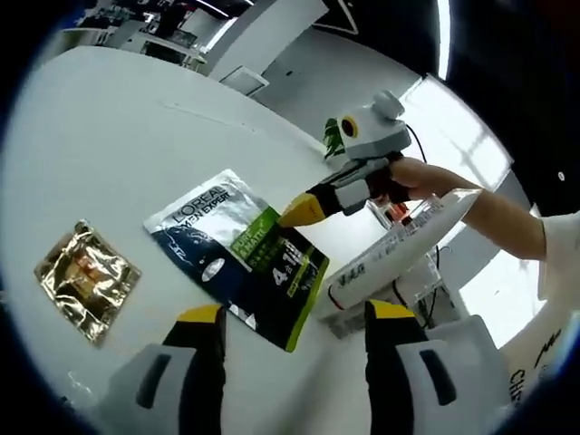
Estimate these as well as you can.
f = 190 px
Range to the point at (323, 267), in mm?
229 mm.
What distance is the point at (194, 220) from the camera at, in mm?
153 mm.
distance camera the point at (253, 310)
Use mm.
136 mm.
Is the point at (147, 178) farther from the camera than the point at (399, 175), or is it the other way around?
The point at (399, 175).
